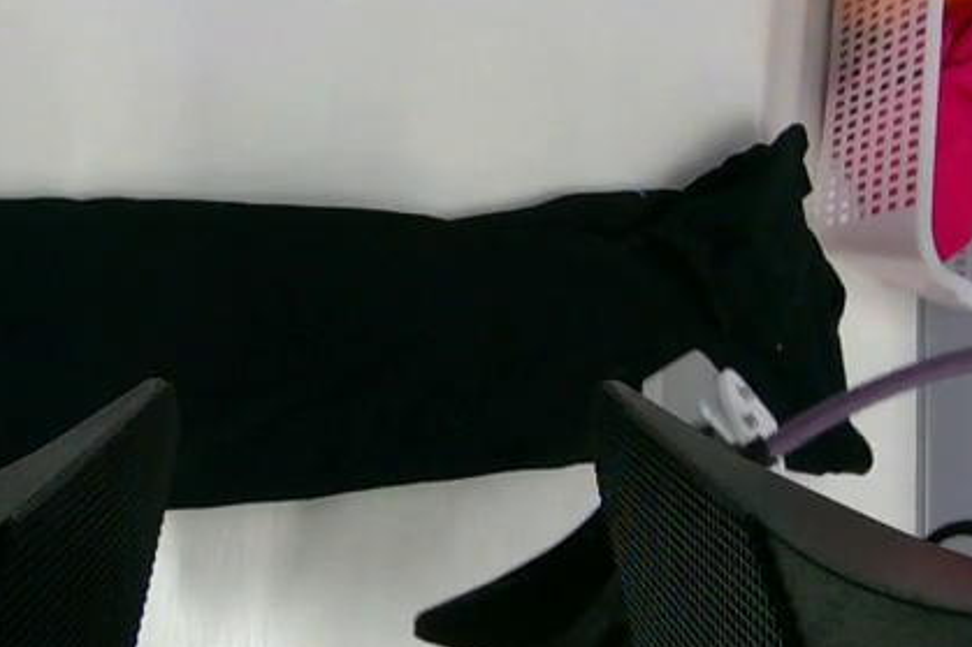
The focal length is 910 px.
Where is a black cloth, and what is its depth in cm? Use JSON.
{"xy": [344, 351], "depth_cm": 45.9}
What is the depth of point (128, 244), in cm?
40.7
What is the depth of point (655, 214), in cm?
57.6
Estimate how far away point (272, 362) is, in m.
0.44
